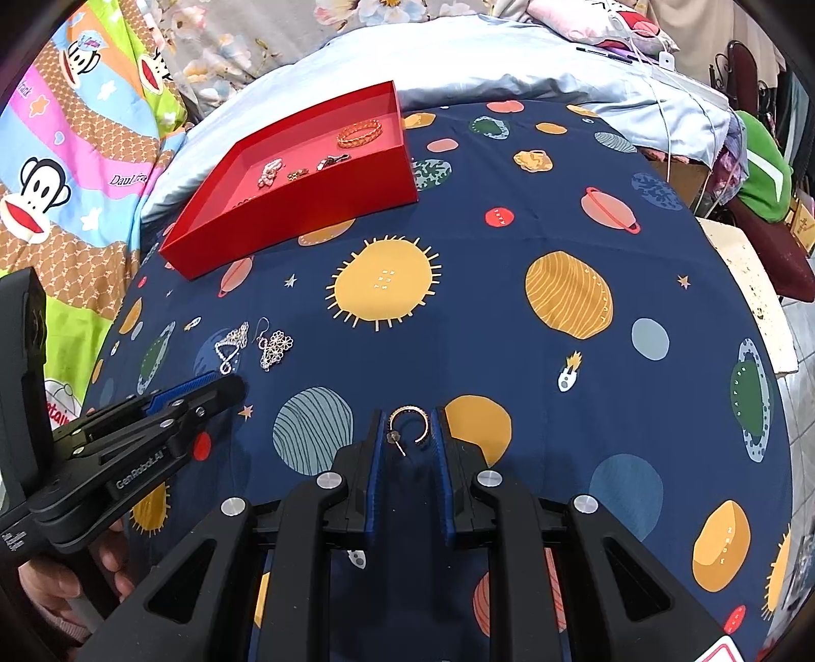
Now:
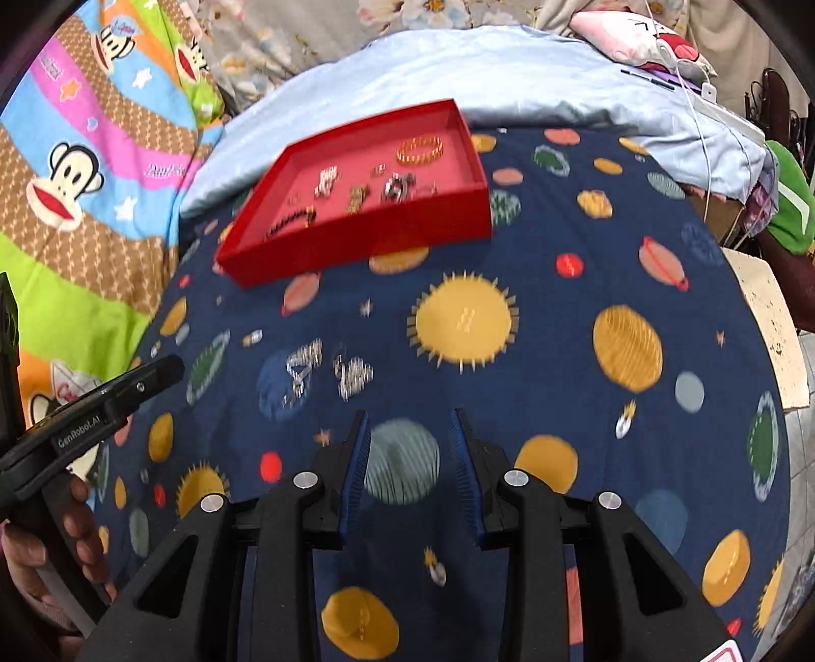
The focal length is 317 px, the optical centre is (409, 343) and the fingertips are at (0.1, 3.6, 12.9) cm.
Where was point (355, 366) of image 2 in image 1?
[276, 339]
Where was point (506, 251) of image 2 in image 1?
[431, 211]
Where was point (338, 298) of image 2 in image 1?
[267, 274]
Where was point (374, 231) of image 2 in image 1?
[300, 206]
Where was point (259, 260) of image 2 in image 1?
[197, 247]
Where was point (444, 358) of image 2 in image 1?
[361, 318]
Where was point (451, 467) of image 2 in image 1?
[366, 434]
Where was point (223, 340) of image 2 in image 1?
[168, 332]
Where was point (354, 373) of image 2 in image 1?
[275, 346]
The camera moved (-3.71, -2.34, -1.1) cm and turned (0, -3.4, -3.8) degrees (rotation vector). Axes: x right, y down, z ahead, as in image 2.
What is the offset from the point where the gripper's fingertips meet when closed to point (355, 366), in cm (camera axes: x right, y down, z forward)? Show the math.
Same point in image 1: (276, 339)
Lens distortion: too large to triangulate
Depth ≈ 20.4 cm
Right of the camera = (x - centre x) * depth / focal length = (355 - 409) * 20.4 / 317 = -3.5 cm
Down from the camera = (y - centre y) * depth / focal length = (366 - 343) * 20.4 / 317 = 1.5 cm
Offset = (right, down, depth) - fingertips = (-3.5, 1.5, 20.4) - (0.1, 3.6, 12.9) = (-3.6, -2.1, 7.5) cm
If I closed now, would that point be between the fingertips? no
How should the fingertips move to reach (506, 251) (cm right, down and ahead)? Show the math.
Same point in image 1: (431, 211)
Lens distortion: too large to triangulate
Depth ≈ 21.9 cm
Right of the camera ≈ 7.2 cm
Down from the camera ≈ -6.7 cm
Offset = (right, down, depth) - fingertips = (7.2, -6.7, 21.9) - (0.1, 3.6, 12.9) = (7.1, -10.3, 9.0) cm
If I closed now, would that point be between the fingertips? no
